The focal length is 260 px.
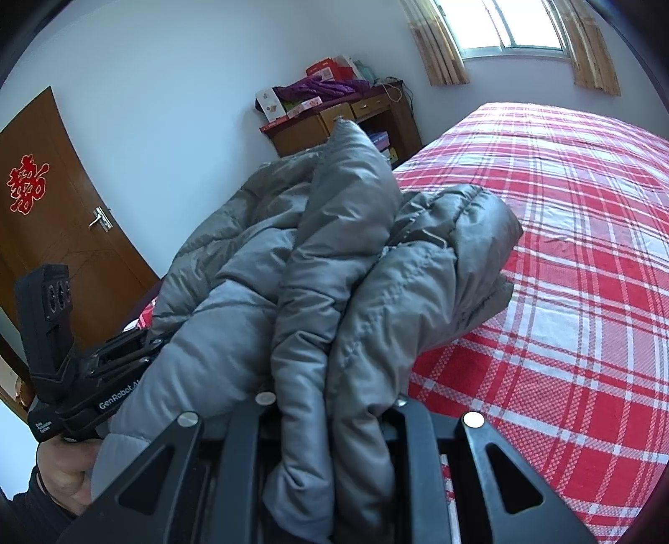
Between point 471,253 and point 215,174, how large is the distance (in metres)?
1.887

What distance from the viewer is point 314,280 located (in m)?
0.101

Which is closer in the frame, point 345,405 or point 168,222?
point 345,405

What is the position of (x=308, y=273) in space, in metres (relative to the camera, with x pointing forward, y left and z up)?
(0.103, 0.007, 0.006)

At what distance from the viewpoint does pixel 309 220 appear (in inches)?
4.35

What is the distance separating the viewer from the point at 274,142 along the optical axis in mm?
1789

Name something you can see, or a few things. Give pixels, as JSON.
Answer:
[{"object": "brown door", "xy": [54, 234]}]

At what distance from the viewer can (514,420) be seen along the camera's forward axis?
114mm

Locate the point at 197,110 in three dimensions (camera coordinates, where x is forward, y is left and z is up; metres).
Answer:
(1.319, 0.895, 1.237)

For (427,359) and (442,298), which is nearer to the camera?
(442,298)

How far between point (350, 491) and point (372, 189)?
0.120 meters

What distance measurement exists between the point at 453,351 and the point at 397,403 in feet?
0.381

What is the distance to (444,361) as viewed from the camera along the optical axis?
0.171 metres

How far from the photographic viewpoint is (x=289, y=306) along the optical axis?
0.100 metres

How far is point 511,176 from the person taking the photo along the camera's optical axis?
11.95 inches

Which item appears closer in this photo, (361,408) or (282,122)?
(361,408)

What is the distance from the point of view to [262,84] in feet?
5.078

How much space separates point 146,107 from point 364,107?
5.169 feet
